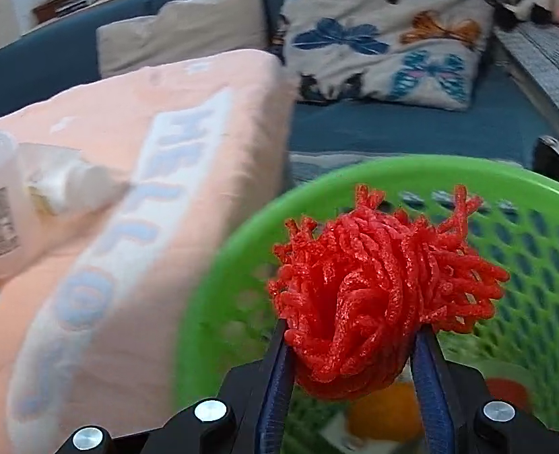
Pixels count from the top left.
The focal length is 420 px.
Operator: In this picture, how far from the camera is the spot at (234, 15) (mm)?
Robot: Close to 1092 mm.
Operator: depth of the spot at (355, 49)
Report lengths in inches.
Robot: Somewhere near 38.9 in.
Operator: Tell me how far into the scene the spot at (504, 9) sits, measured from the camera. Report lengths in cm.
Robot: 90.0 cm, roughly.
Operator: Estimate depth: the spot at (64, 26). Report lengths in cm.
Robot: Approximately 124.3 cm.
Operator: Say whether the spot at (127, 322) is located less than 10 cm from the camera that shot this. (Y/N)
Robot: N
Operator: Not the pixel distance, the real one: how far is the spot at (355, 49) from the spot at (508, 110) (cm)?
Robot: 41.9 cm or so.
